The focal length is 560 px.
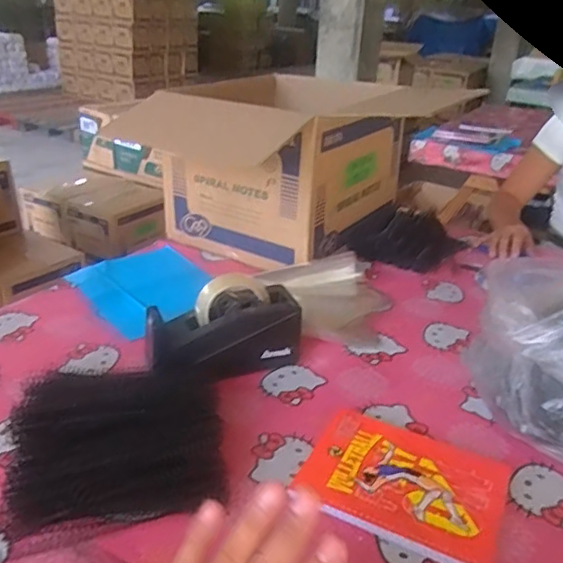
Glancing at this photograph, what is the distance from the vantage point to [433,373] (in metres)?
0.794

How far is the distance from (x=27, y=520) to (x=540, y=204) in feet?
5.365

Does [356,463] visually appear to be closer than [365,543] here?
No

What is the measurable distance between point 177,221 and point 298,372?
1.722 feet

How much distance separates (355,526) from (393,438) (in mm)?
136

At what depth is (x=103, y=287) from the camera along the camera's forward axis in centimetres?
98.2

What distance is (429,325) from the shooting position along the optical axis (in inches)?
35.79

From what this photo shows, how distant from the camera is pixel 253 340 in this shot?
0.742 metres

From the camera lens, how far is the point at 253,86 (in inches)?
54.99

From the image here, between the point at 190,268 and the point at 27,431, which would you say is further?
the point at 190,268

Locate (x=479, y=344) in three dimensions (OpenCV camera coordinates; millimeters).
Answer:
(264, 84, 745)

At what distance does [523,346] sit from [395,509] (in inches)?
8.93

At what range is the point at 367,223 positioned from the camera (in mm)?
1223

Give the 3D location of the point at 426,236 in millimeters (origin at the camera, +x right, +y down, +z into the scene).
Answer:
(304, -95, 1175)

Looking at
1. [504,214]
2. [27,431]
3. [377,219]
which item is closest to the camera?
[27,431]

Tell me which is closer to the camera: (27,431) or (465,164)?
(27,431)

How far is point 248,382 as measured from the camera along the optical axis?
749mm

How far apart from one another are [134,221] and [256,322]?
220.8cm

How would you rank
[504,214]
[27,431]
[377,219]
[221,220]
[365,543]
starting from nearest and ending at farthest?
[365,543] → [27,431] → [221,220] → [377,219] → [504,214]

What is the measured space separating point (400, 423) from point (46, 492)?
406 millimetres

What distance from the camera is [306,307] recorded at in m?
0.999

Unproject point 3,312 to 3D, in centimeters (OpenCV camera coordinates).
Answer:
(-44.4, 4.9, 89.7)

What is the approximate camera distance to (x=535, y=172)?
4.586 feet
